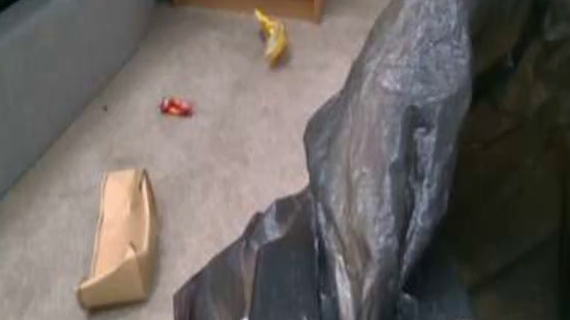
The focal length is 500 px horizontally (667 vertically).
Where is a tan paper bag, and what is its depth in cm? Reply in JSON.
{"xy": [125, 247], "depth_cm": 65.6}
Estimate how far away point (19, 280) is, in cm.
67.7
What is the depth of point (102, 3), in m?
0.98
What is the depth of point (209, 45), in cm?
117.7
